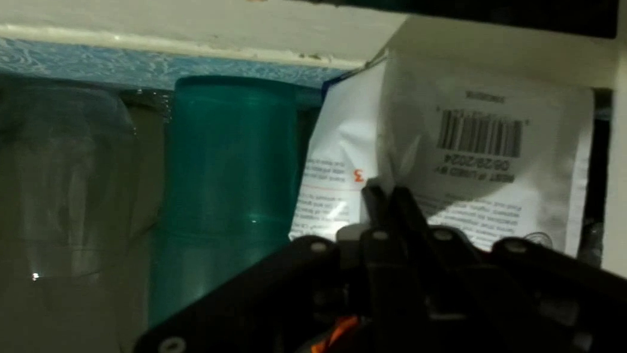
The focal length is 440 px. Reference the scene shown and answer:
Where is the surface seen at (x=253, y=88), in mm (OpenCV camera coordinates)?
(-31, -45, 224)

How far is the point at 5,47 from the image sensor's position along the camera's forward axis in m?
0.159

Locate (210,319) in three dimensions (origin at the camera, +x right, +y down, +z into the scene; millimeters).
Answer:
(-21, 30, 92)

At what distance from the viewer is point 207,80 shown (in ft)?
0.704

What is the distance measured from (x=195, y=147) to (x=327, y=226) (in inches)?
3.50

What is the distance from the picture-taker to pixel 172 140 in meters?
0.232

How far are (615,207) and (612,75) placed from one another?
0.060 metres

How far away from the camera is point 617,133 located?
0.655 feet

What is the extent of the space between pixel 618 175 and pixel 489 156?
74mm

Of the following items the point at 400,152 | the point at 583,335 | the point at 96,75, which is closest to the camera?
the point at 583,335

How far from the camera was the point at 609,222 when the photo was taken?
0.203 meters

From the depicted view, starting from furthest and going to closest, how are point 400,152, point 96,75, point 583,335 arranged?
point 96,75 → point 400,152 → point 583,335

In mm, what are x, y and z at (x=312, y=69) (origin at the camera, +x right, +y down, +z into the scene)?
(0, -44, 180)

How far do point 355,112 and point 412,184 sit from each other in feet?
0.116

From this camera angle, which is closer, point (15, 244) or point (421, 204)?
point (421, 204)

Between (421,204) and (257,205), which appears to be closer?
(421,204)

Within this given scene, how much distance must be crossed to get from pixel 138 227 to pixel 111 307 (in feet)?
0.537

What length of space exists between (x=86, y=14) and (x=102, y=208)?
0.158 meters

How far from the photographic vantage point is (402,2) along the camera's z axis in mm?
432

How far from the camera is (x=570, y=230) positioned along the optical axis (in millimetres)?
178

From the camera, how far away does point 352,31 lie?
16.6 centimetres

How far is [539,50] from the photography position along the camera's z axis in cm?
18.9
